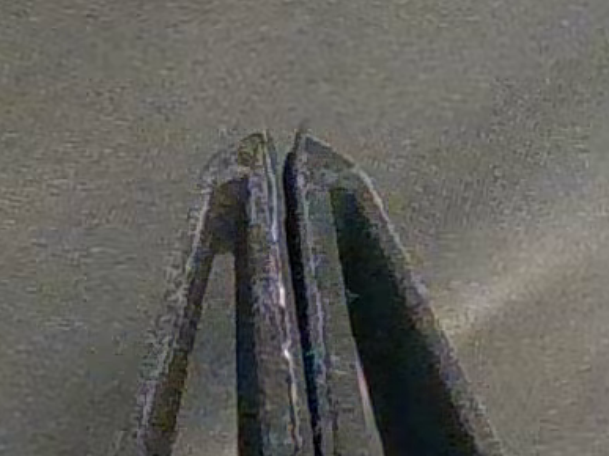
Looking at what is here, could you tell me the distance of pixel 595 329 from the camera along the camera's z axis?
0.663 feet

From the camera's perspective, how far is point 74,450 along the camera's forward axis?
0.159 m

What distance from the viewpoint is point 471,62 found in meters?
0.175

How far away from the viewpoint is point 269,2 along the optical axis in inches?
6.23

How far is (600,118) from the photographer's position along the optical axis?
188mm

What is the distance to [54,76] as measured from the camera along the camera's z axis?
145 millimetres

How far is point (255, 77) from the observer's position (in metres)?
0.161

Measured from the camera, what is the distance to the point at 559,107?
18.4cm

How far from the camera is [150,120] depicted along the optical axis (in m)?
0.154
